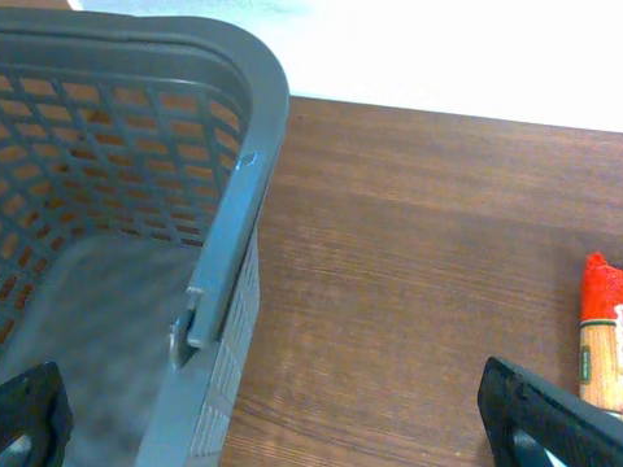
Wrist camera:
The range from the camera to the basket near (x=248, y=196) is 17.6 centimeters.
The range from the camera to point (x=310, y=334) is 42.9 centimeters.
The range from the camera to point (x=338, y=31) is 50.4 centimeters.
